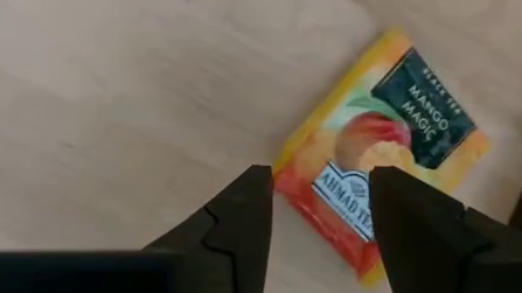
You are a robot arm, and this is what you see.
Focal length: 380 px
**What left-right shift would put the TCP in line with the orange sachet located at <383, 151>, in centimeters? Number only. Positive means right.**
2.4

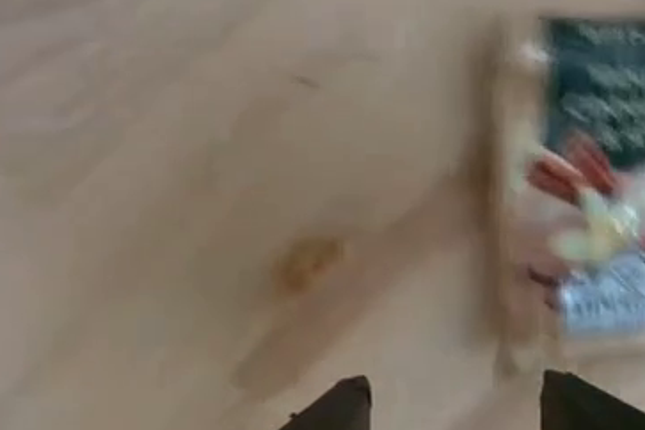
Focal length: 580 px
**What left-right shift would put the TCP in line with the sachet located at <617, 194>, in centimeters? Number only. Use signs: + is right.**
4.1

